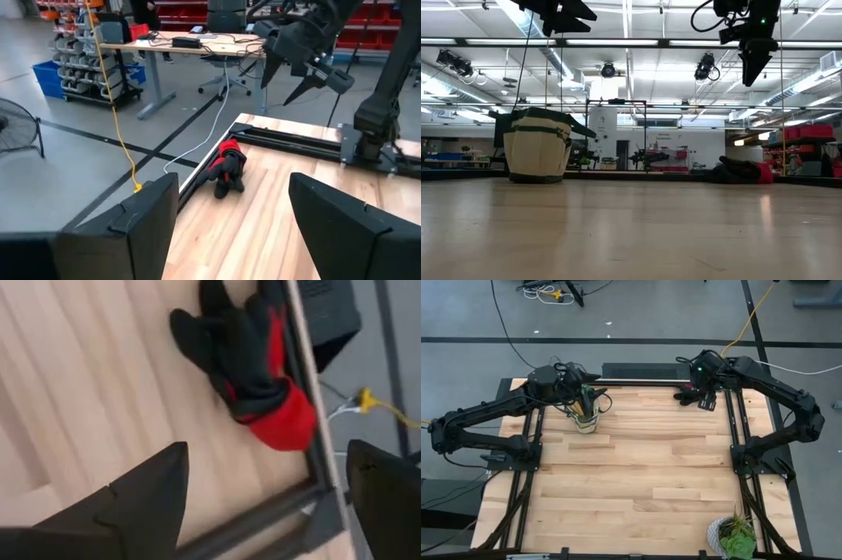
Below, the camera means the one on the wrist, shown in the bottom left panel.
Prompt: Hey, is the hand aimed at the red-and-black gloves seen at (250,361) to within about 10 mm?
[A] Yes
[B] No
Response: [B]

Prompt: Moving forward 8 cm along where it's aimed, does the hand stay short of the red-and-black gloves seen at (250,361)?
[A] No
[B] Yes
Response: [B]

